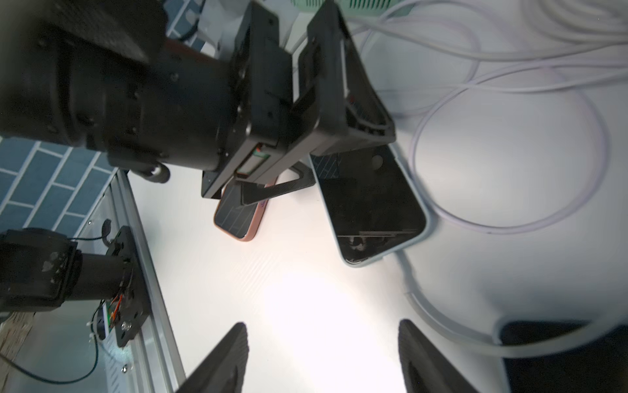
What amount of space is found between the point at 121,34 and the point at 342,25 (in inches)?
3.42

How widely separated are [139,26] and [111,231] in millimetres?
511

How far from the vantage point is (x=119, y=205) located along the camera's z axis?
448 mm

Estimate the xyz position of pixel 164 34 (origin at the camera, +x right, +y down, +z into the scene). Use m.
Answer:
(-0.053, -0.055, 0.077)

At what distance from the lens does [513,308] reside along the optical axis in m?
0.125

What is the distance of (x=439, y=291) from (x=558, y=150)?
108 mm

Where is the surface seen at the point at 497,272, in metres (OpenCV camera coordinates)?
(0.109, 0.039, 0.132)

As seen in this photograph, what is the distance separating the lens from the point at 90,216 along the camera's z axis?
0.515 meters

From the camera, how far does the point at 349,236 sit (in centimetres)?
18.0

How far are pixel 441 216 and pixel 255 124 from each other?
13.6cm

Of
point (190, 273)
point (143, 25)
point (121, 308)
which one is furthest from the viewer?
point (121, 308)

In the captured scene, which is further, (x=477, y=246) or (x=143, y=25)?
(x=477, y=246)

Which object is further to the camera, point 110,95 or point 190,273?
point 190,273

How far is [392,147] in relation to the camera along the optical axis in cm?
18.3

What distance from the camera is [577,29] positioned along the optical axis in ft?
0.473

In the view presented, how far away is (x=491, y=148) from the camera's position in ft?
0.496

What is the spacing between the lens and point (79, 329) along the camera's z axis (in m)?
0.399
